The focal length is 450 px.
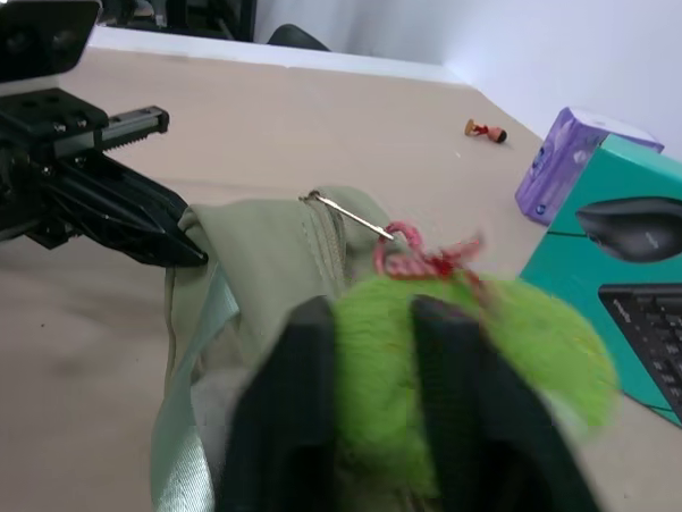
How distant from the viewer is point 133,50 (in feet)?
2.106

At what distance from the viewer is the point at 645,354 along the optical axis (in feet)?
1.047

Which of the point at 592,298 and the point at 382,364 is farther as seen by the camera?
the point at 592,298

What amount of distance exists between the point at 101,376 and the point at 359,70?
697 mm

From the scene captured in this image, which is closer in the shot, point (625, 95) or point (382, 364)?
point (382, 364)

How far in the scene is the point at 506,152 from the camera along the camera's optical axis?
0.659m

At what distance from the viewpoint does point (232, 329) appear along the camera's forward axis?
12.3 centimetres

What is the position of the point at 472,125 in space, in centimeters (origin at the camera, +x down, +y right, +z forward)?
(-19.5, 19.6, 67.3)

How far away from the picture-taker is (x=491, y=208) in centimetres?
52.2

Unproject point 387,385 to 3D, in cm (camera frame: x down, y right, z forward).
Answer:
(2.4, 0.9, 8.4)

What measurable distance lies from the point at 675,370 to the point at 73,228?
1.249 feet

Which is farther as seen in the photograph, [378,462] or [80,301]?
[80,301]

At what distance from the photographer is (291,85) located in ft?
2.168

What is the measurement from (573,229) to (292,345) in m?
0.296

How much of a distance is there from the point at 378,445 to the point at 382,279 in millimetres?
38

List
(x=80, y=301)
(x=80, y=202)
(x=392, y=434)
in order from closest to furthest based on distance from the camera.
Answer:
(x=392, y=434)
(x=80, y=202)
(x=80, y=301)

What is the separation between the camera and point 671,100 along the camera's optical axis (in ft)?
1.842

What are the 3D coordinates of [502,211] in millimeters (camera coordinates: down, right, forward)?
(-51, 187, 523)

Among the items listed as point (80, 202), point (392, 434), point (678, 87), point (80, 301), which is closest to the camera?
point (392, 434)

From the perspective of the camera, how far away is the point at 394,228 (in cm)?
15.0

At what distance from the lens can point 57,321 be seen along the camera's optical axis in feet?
0.899

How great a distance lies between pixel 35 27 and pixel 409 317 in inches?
6.69

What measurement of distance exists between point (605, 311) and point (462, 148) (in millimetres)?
367
